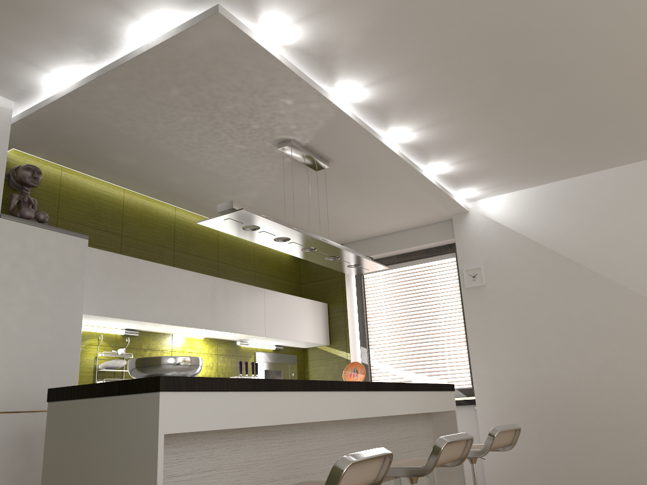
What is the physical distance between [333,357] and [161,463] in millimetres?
3891

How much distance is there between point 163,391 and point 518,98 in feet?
8.80

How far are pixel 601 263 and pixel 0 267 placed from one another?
418 centimetres

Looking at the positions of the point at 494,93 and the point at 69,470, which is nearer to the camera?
the point at 69,470

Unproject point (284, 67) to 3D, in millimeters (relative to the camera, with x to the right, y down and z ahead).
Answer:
(-200, -890, 2843)

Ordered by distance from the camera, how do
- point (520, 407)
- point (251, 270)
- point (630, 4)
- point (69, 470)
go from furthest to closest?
point (251, 270) > point (520, 407) > point (630, 4) > point (69, 470)

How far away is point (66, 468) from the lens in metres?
2.12

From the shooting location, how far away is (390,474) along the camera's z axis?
239 centimetres

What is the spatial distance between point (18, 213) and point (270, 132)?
61.5 inches

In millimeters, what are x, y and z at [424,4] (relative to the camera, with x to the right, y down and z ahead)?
(467, -1097, 2578)

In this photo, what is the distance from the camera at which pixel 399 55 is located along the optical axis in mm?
2942

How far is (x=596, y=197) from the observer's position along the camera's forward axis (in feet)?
15.0

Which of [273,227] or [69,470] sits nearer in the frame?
[69,470]

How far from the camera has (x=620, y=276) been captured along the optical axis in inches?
172

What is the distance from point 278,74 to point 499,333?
3026 mm

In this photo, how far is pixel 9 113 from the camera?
3.13m

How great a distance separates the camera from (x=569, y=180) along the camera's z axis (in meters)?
4.72

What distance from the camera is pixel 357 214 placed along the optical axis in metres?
5.05

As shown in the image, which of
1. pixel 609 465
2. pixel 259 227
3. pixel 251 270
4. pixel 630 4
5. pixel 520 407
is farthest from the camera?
pixel 251 270

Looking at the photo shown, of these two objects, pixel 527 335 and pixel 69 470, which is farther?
pixel 527 335

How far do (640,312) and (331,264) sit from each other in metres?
2.38

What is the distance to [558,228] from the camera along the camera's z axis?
4680mm

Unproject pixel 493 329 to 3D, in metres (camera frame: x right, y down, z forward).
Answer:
(1.45, 0.75, 4.79)
